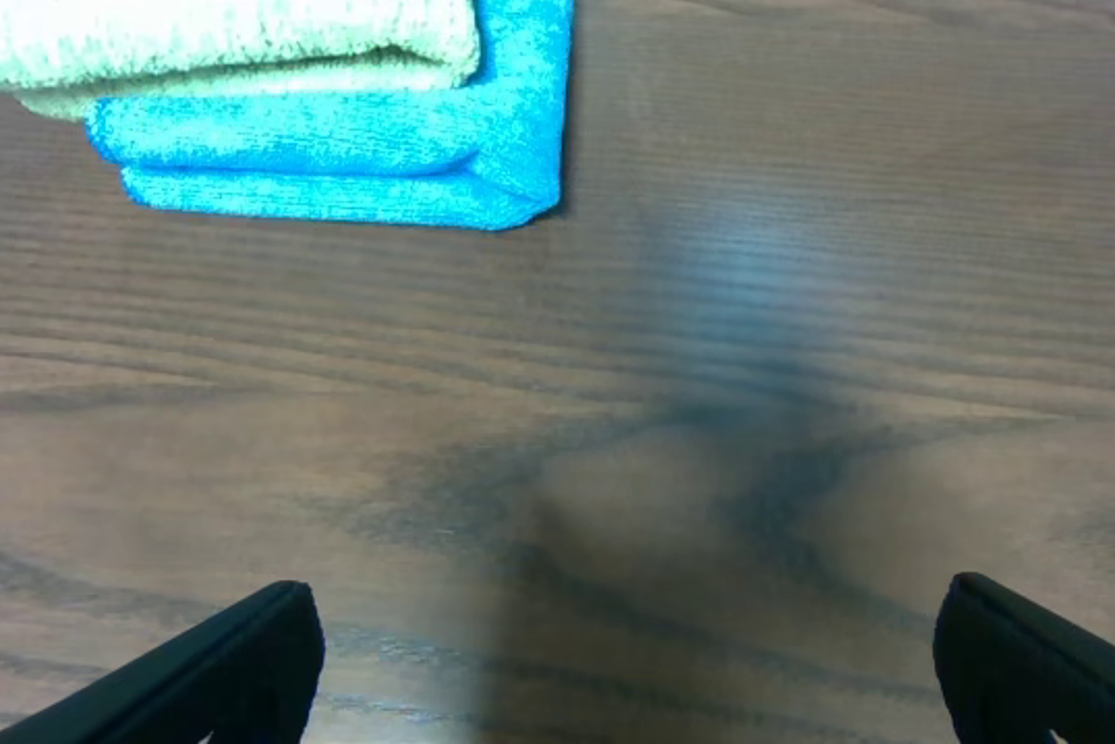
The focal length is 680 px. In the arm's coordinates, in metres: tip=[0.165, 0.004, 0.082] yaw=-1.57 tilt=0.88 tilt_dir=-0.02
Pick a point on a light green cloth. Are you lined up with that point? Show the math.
Light green cloth: at (61, 50)
Spot straight below the gripper: (602, 643)
Offset right in the image: about -0.162 m
Offset up in the image: about 0.155 m
Image right, in the arm's axes = (cos(yaw), sin(yaw)) = (cos(-1.57), sin(-1.57)) = (0.001, -1.000)
Image up, in the arm's axes = (-sin(yaw), cos(yaw)) = (1.000, 0.001)
Move = offset right * image right + offset up * image up = -0.162 * (0.001, -1.000) + 0.155 * (1.000, 0.001) = (0.155, 0.162) m
New position = tip + move = (0.165, 0.004) + (0.155, 0.162) = (0.320, 0.166) m
Length of the move = sqrt(0.155^2 + 0.162^2) = 0.224 m
Lined up (within 0.02 m)? 0.224 >= 0.02, so no
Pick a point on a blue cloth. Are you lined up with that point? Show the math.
Blue cloth: at (407, 156)
Spot straight below the gripper: (602, 643)
Offset right in the image: about -0.066 m
Offset up in the image: about 0.143 m
Image right, in the arm's axes = (cos(yaw), sin(yaw)) = (cos(-1.57), sin(-1.57)) = (0.001, -1.000)
Image up, in the arm's axes = (-sin(yaw), cos(yaw)) = (1.000, 0.001)
Move = offset right * image right + offset up * image up = -0.066 * (0.001, -1.000) + 0.143 * (1.000, 0.001) = (0.143, 0.066) m
New position = tip + move = (0.165, 0.004) + (0.143, 0.066) = (0.308, 0.070) m
Length of the move = sqrt(0.143^2 + 0.066^2) = 0.157 m
Lined up (within 0.02 m)? 0.157 >= 0.02, so no
